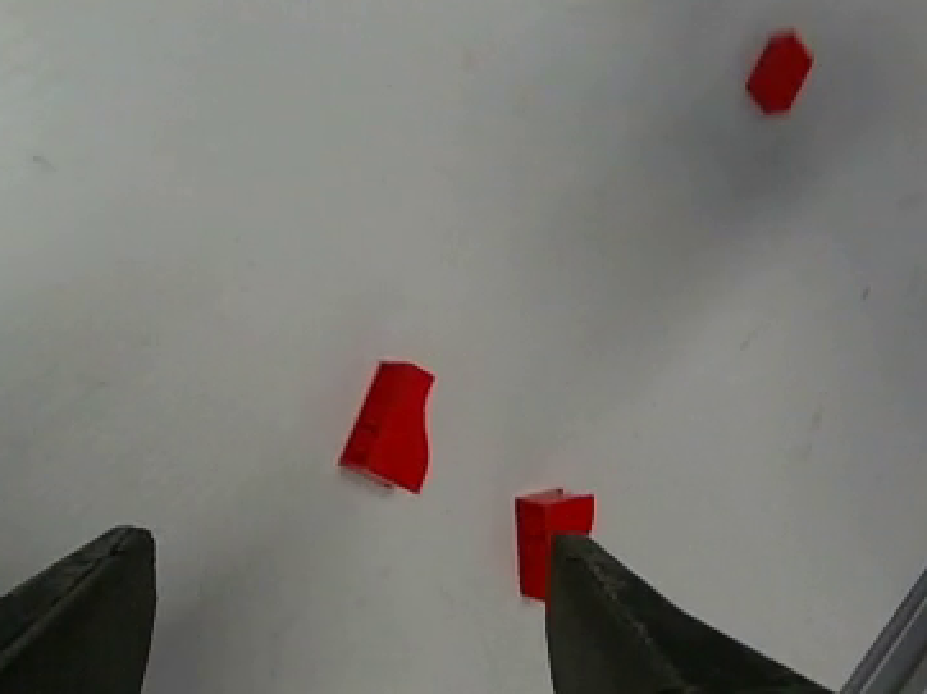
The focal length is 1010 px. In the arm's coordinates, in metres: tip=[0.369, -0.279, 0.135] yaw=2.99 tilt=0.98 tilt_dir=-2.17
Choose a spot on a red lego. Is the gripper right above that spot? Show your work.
Red lego: pixel (387, 446)
Where the gripper would land: (106, 493)
Gap right in the image ≈ 0.072 m
Gap up in the image ≈ 0.010 m
Image right, in the arm's axes = (cos(yaw), sin(yaw)) = (cos(2.99), sin(2.99)) = (-0.989, 0.151)
Image up, in the arm's axes = (-sin(yaw), cos(yaw)) = (-0.151, -0.989)
Move = gap right * image right + gap up * image up = 0.072 * (-0.989, 0.151) + 0.010 * (-0.151, -0.989) = (-0.073, 0.001) m
New position = tip + move = (0.369, -0.279) + (-0.073, 0.001) = (0.296, -0.278) m
Length of the move = sqrt((-0.073)^2 + 0.001^2) = 0.073 m
Lined up (within 0.02 m)? 0.073 >= 0.02, so no
